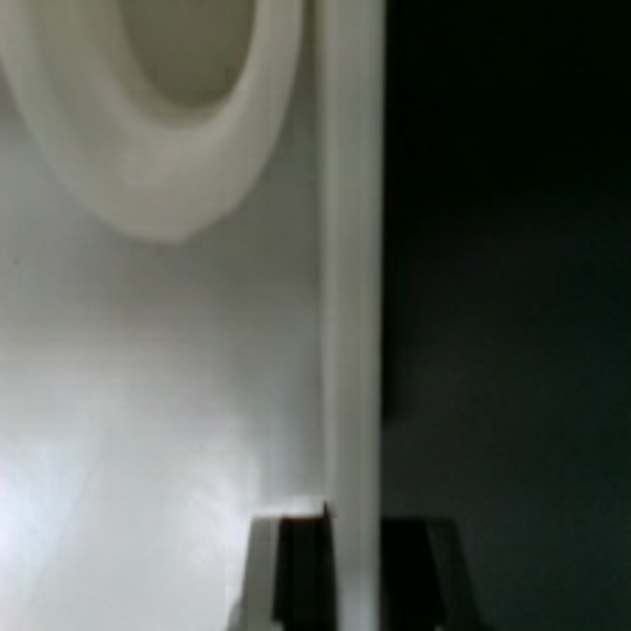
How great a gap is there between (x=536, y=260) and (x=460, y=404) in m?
0.023

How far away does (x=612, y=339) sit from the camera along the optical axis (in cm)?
10.0

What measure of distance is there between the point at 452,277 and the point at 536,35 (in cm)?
3.0

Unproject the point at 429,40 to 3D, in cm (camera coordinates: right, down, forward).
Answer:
(2.0, -2.8, 8.3)

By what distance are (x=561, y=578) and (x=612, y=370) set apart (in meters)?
0.034

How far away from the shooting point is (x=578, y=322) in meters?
0.098

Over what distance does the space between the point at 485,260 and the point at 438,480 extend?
31 mm

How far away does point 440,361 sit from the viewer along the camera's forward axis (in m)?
0.096

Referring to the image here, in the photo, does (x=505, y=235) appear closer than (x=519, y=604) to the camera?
Yes

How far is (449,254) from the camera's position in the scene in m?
0.091

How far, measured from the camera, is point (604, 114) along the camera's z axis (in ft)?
0.290

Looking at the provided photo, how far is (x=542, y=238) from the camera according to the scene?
93mm

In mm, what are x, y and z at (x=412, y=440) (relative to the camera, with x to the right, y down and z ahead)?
(21, 17, 101)

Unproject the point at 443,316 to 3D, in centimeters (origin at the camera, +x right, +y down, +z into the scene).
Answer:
(2.6, 0.1, 9.3)

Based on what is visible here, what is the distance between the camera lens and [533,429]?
0.103m

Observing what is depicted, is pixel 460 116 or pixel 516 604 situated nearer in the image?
pixel 460 116

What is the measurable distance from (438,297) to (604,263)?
37 millimetres

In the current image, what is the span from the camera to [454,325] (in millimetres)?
94

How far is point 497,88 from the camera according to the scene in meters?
0.085

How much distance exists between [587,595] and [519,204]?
6.7cm
